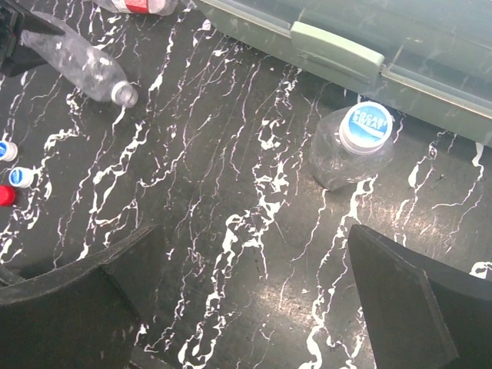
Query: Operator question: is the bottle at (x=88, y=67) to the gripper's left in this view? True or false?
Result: true
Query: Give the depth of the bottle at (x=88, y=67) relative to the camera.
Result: ~44.5 cm
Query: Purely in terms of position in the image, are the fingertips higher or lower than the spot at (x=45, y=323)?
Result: higher
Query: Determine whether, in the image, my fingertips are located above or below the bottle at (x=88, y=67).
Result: below
